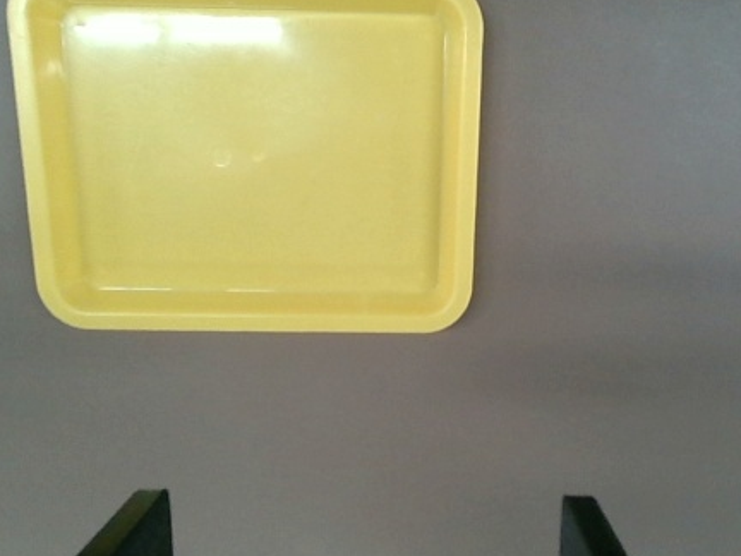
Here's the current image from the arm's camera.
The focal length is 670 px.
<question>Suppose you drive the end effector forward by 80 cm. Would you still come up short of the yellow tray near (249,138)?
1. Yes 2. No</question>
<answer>2.</answer>
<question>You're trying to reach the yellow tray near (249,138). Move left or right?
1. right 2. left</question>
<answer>2.</answer>
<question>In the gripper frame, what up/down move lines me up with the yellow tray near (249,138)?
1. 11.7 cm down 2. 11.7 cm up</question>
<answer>2.</answer>
